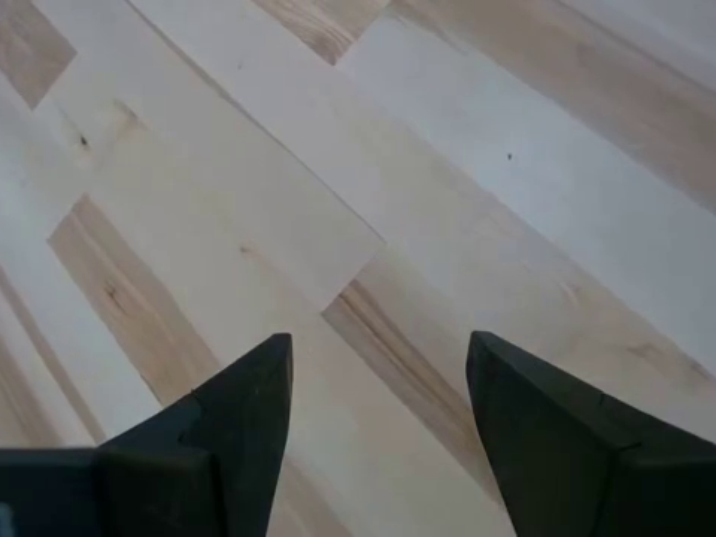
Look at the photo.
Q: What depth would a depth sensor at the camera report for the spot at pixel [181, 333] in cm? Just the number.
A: 24.5
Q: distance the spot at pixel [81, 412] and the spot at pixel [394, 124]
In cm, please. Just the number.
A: 22.3
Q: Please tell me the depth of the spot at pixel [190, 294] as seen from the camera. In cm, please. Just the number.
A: 24.7
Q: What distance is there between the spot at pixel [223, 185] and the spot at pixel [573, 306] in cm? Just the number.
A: 17.1
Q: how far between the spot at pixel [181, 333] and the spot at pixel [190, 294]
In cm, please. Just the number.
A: 2.0
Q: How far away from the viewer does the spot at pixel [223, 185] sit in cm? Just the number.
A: 24.8
